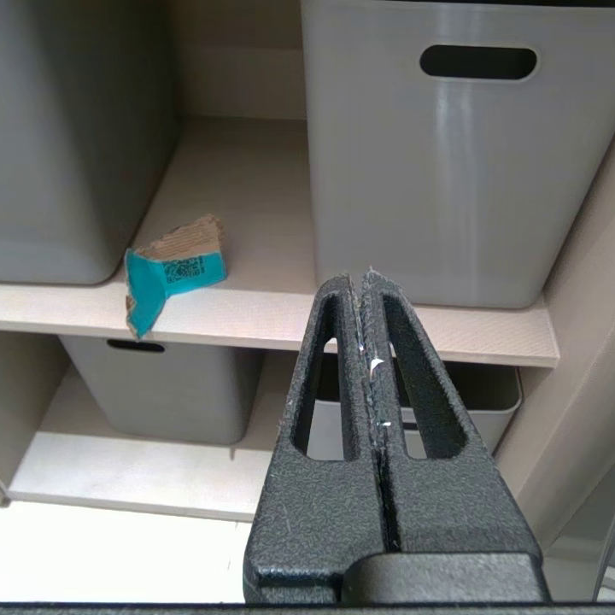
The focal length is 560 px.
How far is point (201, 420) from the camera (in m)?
0.850
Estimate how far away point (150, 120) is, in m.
0.662
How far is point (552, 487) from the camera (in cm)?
59.3
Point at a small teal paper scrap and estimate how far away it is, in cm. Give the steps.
Pixel: (174, 273)
Opposite edges: (126, 298), (223, 255)
Size in pixels = √((223 - 126)² + (298 - 255)²) = 106 px
Physical size ≈ 11.1 cm
Depth = focal length × physical size / size in pixels = 560 × 11.1 / 106 = 58.6 cm
